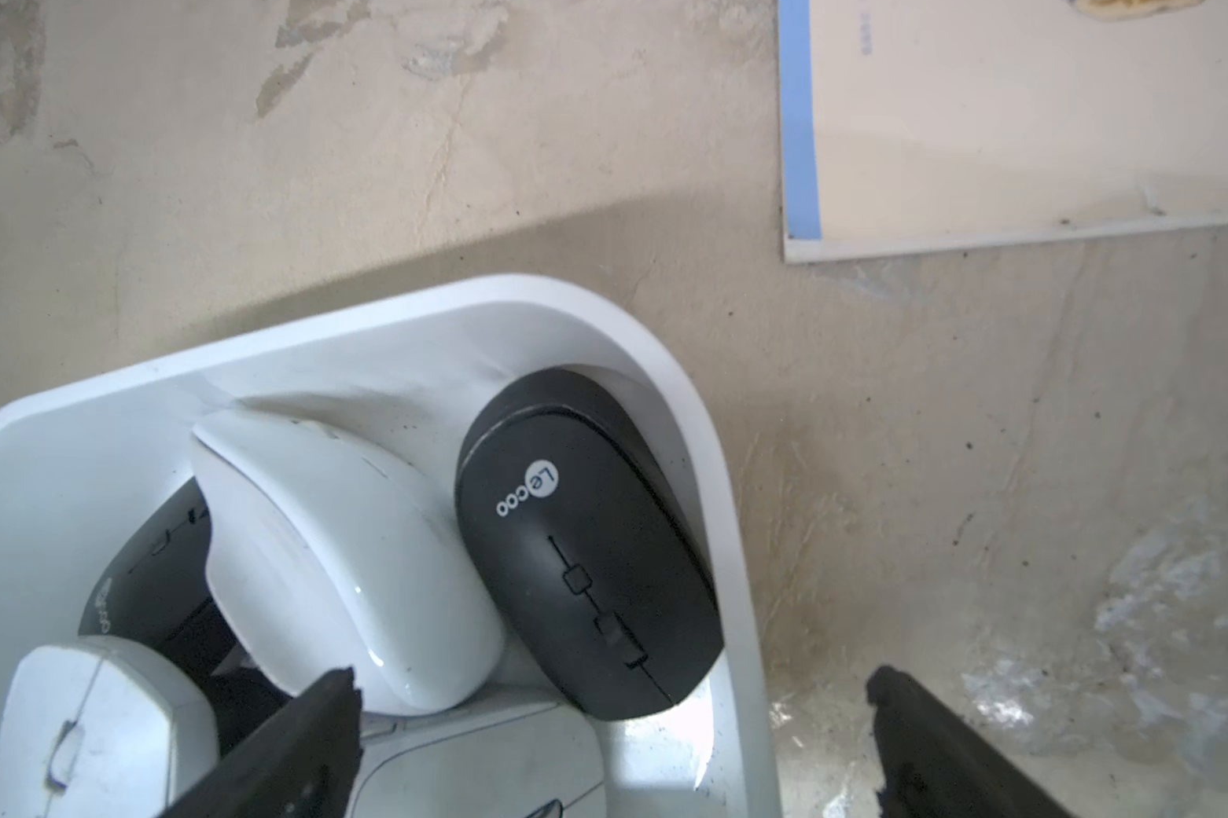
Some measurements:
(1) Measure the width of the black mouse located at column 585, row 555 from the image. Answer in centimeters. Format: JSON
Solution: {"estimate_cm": 5.8}
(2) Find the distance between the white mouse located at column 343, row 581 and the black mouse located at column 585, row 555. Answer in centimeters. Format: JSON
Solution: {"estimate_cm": 6.0}
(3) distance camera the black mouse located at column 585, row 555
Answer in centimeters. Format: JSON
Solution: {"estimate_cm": 14.2}
